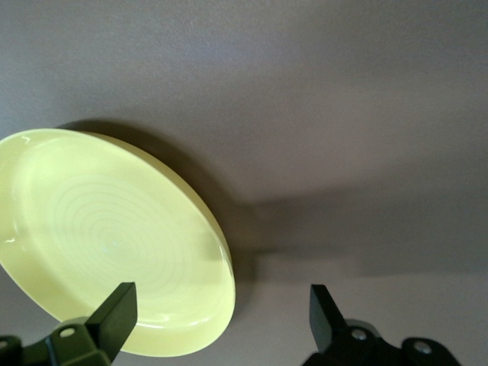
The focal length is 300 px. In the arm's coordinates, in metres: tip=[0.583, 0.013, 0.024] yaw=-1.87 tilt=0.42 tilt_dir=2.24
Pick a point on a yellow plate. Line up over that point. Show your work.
Yellow plate: pixel (97, 216)
Spot straight below the gripper: (231, 279)
Gap right in the image ≈ -0.096 m
Gap up in the image ≈ 0.022 m
Image right, in the arm's axes = (cos(yaw), sin(yaw)) = (cos(-1.87), sin(-1.87)) = (-0.295, -0.956)
Image up, in the arm's axes = (-sin(yaw), cos(yaw)) = (0.956, -0.295)
Move = gap right · image right + gap up · image up = -0.096 · (-0.295, -0.956) + 0.022 · (0.956, -0.295) = (0.049, 0.085) m
New position = tip + move = (0.583, 0.013) + (0.049, 0.085) = (0.632, 0.098) m
Distance to move = √(0.049² + 0.085²) = 0.098 m
Lined up already (within 0.02 m)? 0.098 ≥ 0.02, so no
